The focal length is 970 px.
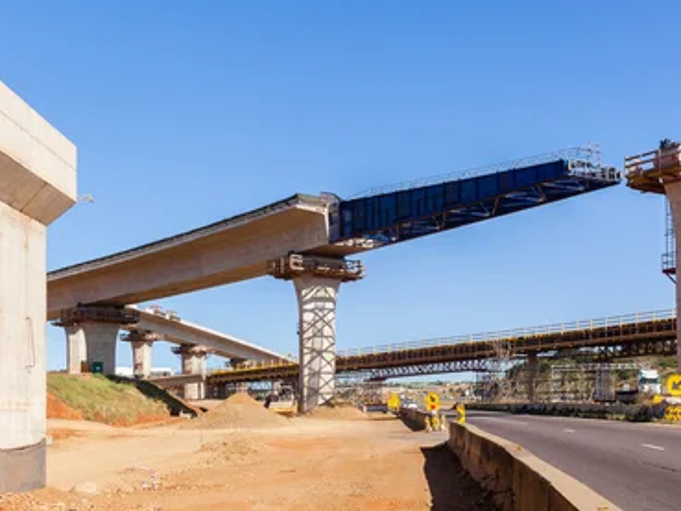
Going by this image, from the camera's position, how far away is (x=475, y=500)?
16568 millimetres

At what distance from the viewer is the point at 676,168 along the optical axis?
147 feet

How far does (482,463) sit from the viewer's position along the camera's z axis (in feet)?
60.2

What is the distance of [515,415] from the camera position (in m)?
61.4

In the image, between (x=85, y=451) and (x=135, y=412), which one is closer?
(x=85, y=451)

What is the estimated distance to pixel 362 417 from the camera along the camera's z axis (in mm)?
63285

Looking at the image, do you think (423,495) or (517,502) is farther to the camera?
(423,495)

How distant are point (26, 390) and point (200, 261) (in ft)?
168

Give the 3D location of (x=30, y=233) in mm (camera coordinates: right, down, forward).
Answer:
(-6133, -437, 18862)

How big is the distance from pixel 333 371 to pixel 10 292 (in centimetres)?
4939

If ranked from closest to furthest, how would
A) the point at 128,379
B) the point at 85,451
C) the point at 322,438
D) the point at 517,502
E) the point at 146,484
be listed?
the point at 517,502 → the point at 146,484 → the point at 85,451 → the point at 322,438 → the point at 128,379

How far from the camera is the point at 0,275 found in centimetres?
1712

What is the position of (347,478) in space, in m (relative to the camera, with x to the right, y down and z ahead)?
(0.16, 4.99, 21.72)

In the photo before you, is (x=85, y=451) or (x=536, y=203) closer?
(x=85, y=451)

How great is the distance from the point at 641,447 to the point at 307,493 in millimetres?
9798

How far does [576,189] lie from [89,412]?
31237 mm

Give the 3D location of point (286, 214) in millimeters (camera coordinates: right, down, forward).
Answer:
(-3383, -2558, 60914)

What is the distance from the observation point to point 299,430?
160ft

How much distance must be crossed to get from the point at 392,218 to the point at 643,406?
20301 mm

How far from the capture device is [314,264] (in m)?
62.1

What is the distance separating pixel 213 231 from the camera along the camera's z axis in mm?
64865

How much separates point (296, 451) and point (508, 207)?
26.3 meters

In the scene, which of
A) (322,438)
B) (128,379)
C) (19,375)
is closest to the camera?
(19,375)
